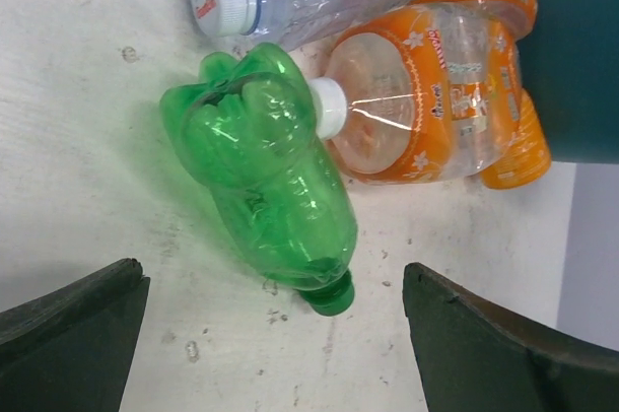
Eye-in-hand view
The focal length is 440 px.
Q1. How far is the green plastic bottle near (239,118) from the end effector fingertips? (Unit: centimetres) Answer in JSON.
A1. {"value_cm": 5.6}

